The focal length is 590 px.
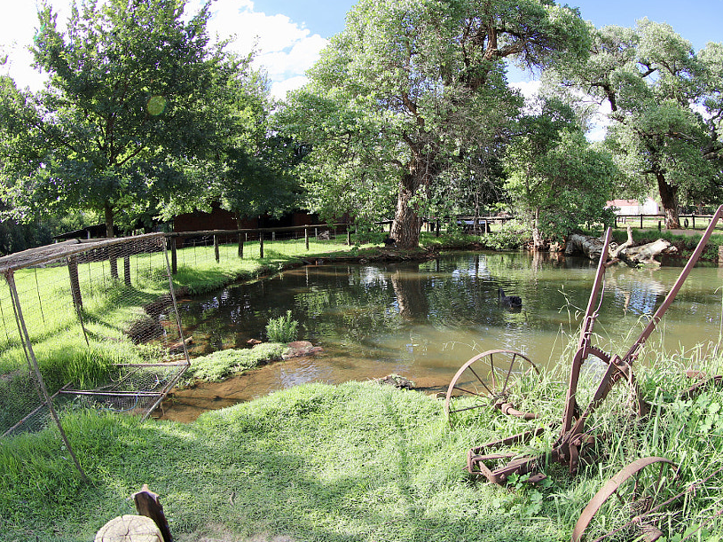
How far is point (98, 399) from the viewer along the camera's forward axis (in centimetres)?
728

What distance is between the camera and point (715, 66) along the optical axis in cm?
2627

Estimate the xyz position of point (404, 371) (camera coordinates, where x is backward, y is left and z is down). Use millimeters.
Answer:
(-8737, -664, 1485)

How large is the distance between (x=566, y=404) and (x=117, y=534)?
3366mm

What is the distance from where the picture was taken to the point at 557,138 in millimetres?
22232

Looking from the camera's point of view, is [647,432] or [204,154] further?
[204,154]

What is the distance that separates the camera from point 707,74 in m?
26.1

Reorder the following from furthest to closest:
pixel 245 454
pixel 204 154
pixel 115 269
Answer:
pixel 204 154 > pixel 115 269 > pixel 245 454

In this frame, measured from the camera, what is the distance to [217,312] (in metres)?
13.1

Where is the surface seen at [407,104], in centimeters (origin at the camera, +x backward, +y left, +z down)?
(-2058, -169, -589)

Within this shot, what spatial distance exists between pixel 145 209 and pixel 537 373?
1018 centimetres

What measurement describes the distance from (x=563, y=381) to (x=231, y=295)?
1055 cm

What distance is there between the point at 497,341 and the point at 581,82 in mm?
19926

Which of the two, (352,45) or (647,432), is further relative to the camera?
(352,45)

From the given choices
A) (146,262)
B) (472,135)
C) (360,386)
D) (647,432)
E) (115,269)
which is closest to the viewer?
(647,432)

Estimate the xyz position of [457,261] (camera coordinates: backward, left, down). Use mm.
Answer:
(-22415, -3767, -400)

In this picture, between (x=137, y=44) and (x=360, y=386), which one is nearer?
(x=360, y=386)

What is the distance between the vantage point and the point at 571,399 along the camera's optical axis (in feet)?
14.6

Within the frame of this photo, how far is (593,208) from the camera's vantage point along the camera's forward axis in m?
20.9

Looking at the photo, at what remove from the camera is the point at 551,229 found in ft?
70.1

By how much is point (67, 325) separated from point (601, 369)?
7.84m

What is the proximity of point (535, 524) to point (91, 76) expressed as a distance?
39.2ft

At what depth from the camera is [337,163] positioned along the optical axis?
20703mm
